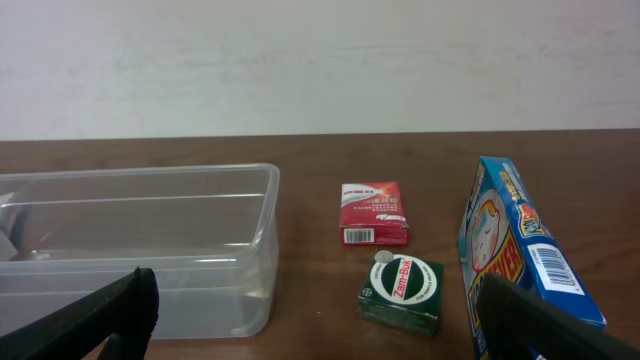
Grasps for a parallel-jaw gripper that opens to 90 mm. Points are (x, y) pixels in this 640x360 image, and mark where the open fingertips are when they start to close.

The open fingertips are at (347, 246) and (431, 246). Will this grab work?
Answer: No

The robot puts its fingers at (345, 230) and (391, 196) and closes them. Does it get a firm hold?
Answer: No

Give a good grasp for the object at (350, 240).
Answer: [[332, 220], [408, 219]]

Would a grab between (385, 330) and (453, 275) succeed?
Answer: No

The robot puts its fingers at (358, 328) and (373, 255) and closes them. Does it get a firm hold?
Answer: No

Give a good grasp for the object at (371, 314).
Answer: [[349, 312], [446, 330]]

